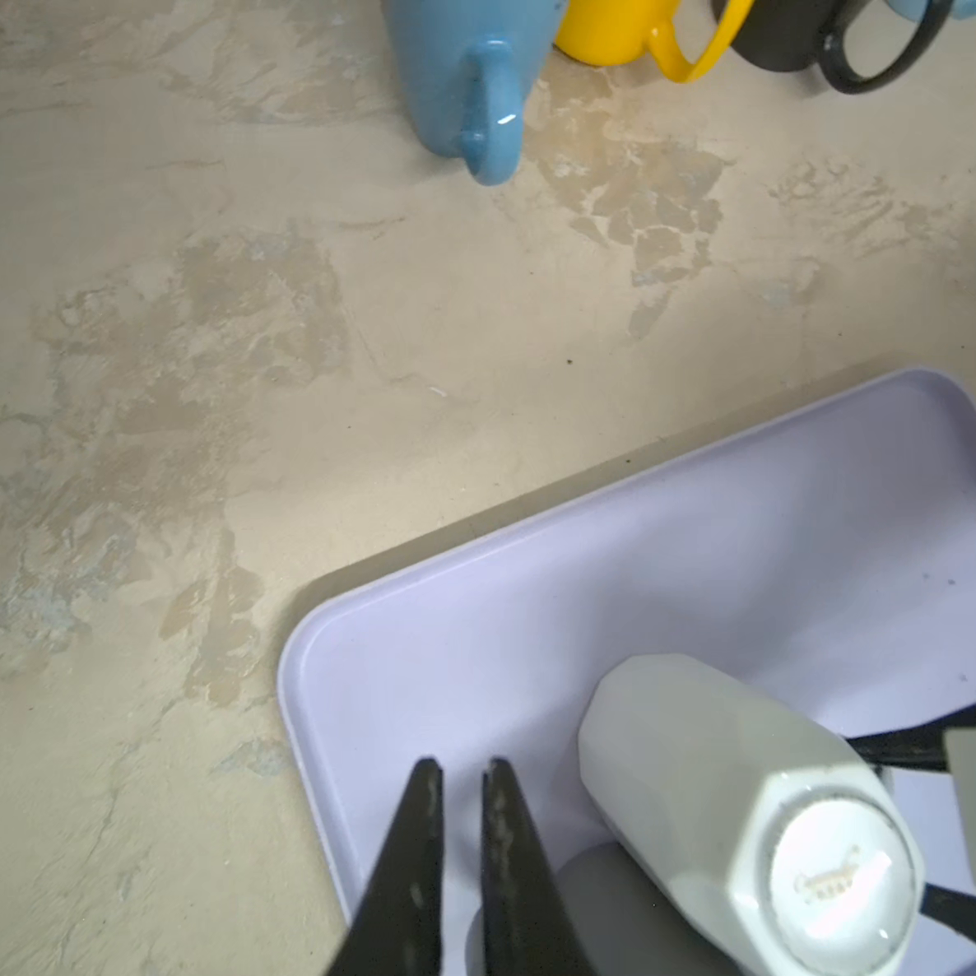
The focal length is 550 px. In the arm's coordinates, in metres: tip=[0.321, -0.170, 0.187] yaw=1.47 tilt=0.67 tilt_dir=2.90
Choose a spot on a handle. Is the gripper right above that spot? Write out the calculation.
Handle: at (492, 118)
Spot straight below the gripper: (437, 667)
Error right in the image ≈ 0.016 m
Error up in the image ≈ 0.195 m
Image right, in the arm's axes = (cos(yaw), sin(yaw)) = (cos(1.47), sin(1.47)) = (0.101, 0.995)
Image up, in the arm's axes = (-sin(yaw), cos(yaw)) = (-0.995, 0.101)
Move = error right × image right + error up × image up = 0.016 × (0.101, 0.995) + 0.195 × (-0.995, 0.101) = (-0.192, 0.036) m
Target = tip + move = (0.321, -0.170) + (-0.192, 0.036) = (0.129, -0.134) m
Distance to move = √((-0.192)² + 0.036²) = 0.195 m
Lined up (within 0.02 m)? 0.195 ≥ 0.02, so no
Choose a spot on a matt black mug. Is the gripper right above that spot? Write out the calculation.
Matt black mug: at (793, 32)
Spot straight below the gripper: (437, 667)
Error right in the image ≈ 0.194 m
Error up in the image ≈ 0.312 m
Image right, in the arm's axes = (cos(yaw), sin(yaw)) = (cos(1.47), sin(1.47)) = (0.101, 0.995)
Image up, in the arm's axes = (-sin(yaw), cos(yaw)) = (-0.995, 0.101)
Move = error right × image right + error up × image up = 0.194 × (0.101, 0.995) + 0.312 × (-0.995, 0.101) = (-0.291, 0.225) m
Target = tip + move = (0.321, -0.170) + (-0.291, 0.225) = (0.030, 0.055) m
Distance to move = √((-0.291)² + 0.225²) = 0.368 m
Lined up (within 0.02 m)? 0.368 ≥ 0.02, so no
